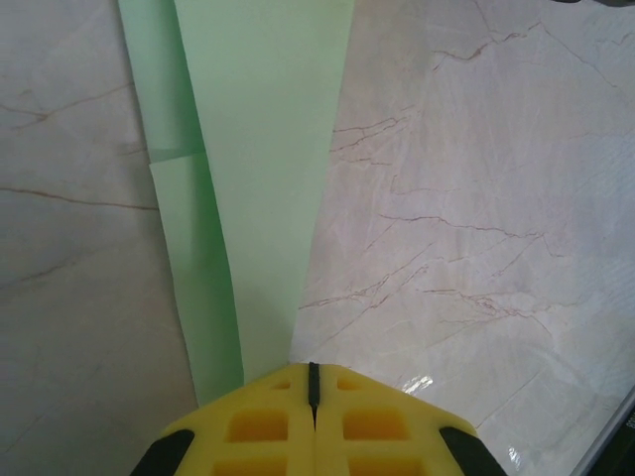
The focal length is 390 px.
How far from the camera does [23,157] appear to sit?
0.200 feet

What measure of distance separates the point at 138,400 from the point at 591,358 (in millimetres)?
259

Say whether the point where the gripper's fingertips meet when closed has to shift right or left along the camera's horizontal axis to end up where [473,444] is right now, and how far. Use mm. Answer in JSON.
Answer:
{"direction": "right", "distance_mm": 23}

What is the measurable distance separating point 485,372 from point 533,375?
46 millimetres

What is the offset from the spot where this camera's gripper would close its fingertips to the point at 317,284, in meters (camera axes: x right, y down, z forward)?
(0.001, -0.024, 0.007)

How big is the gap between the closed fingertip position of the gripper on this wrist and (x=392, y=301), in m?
0.038

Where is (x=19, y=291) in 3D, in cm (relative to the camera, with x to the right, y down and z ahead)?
(-4.8, 0.8, 6.3)

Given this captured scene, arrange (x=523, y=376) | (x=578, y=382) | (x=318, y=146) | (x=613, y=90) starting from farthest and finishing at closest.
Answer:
(x=578, y=382) → (x=613, y=90) → (x=523, y=376) → (x=318, y=146)

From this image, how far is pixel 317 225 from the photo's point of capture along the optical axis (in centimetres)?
9.7

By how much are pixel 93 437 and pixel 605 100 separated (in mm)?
253

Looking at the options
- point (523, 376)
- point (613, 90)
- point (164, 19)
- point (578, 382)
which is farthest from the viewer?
point (578, 382)

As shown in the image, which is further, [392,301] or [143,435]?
[392,301]

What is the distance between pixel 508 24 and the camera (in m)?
0.137

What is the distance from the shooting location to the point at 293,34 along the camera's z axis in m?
0.085

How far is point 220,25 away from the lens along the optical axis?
7.4 centimetres

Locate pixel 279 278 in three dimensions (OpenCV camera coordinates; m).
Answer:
(-0.007, 0.009, 0.089)

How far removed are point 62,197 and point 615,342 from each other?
0.320 m

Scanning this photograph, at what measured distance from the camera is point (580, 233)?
199 millimetres

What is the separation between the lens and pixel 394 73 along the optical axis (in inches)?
4.20

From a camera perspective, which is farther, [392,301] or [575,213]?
[575,213]

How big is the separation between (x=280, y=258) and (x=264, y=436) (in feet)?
0.120

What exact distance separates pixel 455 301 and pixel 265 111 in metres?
0.096

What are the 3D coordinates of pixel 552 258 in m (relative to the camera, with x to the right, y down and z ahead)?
(0.113, 0.009, 0.181)

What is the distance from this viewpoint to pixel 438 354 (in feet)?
0.444

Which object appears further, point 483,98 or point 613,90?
point 613,90

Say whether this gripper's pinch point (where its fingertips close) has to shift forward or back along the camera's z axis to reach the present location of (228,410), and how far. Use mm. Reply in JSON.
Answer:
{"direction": "back", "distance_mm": 24}

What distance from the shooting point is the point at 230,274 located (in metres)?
0.081
